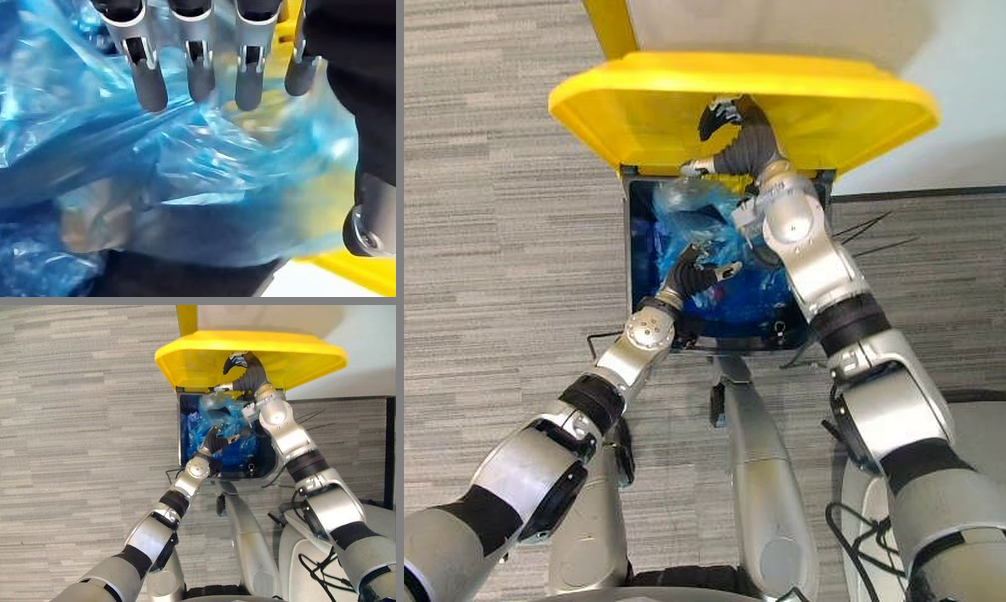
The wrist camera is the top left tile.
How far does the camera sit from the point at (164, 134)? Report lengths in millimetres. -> 221 millimetres
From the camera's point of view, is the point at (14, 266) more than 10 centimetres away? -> yes
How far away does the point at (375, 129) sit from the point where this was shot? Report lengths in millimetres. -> 74 millimetres
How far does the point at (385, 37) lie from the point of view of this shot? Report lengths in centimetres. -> 6 centimetres
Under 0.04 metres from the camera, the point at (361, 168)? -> no
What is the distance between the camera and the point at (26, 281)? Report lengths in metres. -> 0.29 metres
